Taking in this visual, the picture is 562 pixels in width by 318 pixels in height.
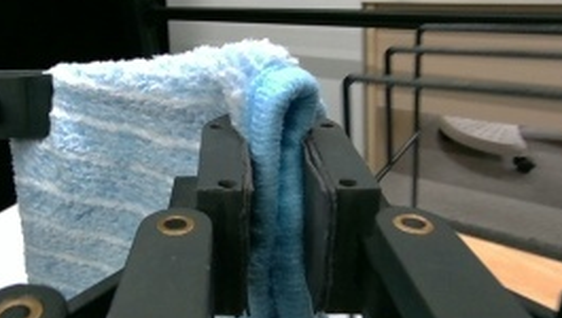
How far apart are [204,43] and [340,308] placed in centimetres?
189.2

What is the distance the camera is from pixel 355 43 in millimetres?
1539

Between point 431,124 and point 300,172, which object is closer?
point 300,172

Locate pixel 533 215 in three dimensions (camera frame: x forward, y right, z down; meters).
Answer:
(1.554, 0.782, 0.171)

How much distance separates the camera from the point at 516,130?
1834 millimetres

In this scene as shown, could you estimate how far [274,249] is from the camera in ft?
0.310

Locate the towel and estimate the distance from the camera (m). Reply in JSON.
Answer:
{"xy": [128, 153], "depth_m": 0.144}

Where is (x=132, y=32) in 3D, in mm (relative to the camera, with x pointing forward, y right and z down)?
(1582, -535, -454)

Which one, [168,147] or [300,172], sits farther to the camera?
[168,147]

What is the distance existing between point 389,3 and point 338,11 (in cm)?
28.3

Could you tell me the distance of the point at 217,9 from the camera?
1411 millimetres

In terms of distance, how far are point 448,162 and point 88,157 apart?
1.848 m

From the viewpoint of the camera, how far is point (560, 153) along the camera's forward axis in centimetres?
187.3

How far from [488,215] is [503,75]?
463mm

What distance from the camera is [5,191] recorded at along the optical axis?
1.546 metres

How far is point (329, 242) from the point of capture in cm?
8.1

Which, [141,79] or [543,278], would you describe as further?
[543,278]

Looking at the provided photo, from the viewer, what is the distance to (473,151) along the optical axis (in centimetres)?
192.3
